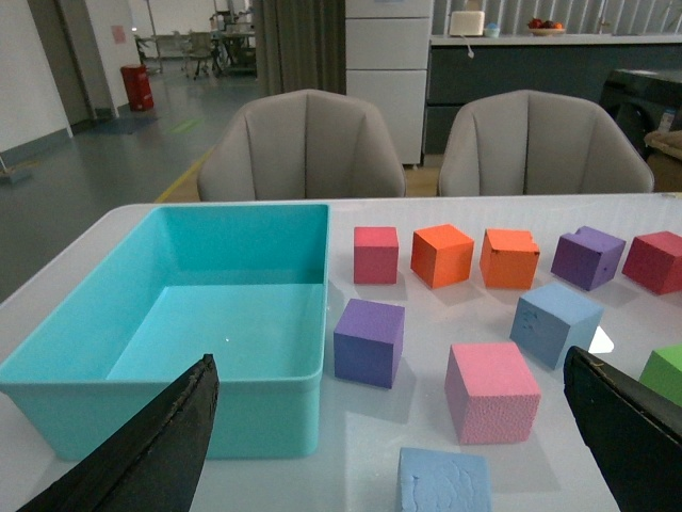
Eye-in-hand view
1. From the surface at (518, 320), how far is the surface at (376, 488)?
around 23.7 cm
2. Roughly how far is the surface at (155, 347) from the blue block at (554, 323) in the actual scene? Write "not visible" for anything that's not in the picture.
around 42.7 cm
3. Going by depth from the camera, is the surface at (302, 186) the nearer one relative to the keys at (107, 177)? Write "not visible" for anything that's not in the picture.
not visible
